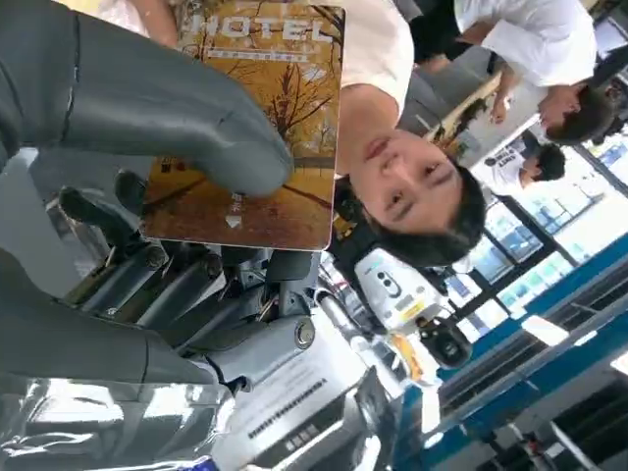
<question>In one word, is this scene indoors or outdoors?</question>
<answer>Indoors</answer>
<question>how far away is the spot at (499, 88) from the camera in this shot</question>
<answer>2.49 metres.</answer>
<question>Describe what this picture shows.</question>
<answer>A dark grey robotic hand holds a card with autumn trees and the word HOTEL on it, while several people are visible behind it in a bright room with large windows.</answer>
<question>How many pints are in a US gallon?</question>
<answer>Eight pints</answer>
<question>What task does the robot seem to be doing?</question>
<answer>It seems to be gripping and holding up a hotel key card.</answer>
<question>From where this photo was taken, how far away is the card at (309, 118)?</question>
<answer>0.13 metres.</answer>
